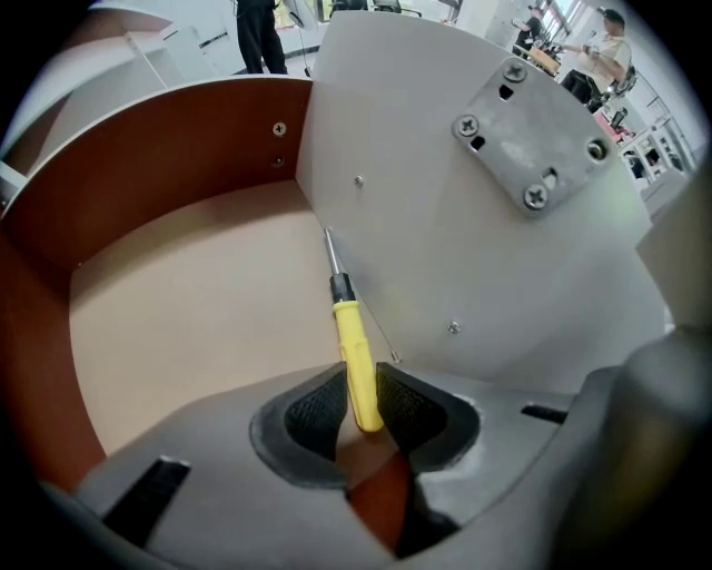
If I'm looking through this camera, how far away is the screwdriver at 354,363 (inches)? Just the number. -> 4.1
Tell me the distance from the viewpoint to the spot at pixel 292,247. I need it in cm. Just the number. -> 14.0
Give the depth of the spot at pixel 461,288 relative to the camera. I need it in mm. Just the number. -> 69
